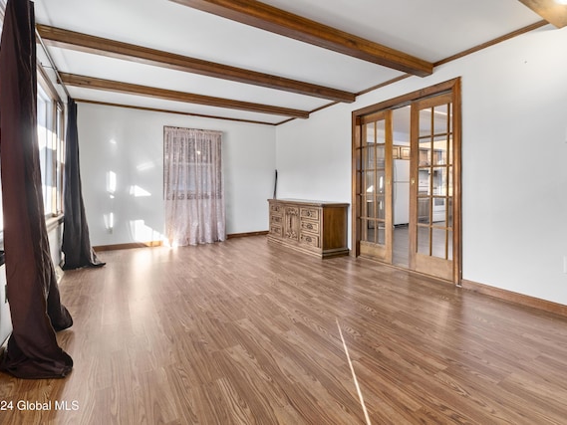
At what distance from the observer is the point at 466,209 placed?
10.5 feet

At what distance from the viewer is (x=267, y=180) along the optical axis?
7.03 m

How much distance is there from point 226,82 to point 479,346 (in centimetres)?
404

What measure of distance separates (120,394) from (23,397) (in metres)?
0.48

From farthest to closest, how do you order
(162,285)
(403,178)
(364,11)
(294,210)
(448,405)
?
1. (403,178)
2. (294,210)
3. (162,285)
4. (364,11)
5. (448,405)

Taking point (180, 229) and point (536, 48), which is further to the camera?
point (180, 229)

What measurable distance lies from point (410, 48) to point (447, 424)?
3.23 m

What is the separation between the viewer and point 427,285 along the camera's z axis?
132 inches

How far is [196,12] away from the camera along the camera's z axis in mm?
2541

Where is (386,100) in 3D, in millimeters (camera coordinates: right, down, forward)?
(1395, -1525, 4129)

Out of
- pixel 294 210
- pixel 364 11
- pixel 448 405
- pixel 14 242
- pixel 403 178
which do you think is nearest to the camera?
pixel 448 405

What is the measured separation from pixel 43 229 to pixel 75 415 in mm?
1151

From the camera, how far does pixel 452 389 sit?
1606 mm

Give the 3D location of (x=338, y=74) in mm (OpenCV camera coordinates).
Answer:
(694, -1740, 3855)

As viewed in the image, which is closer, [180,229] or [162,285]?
[162,285]

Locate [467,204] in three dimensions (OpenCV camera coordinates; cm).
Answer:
(196, -8, 320)

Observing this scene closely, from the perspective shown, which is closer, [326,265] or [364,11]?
[364,11]

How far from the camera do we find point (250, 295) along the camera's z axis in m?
3.09

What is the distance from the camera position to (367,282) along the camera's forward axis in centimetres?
349

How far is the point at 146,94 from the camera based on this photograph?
4423 mm

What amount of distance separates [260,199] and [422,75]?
4.26m

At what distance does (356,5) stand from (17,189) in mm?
2627

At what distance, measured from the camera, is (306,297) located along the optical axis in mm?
3024
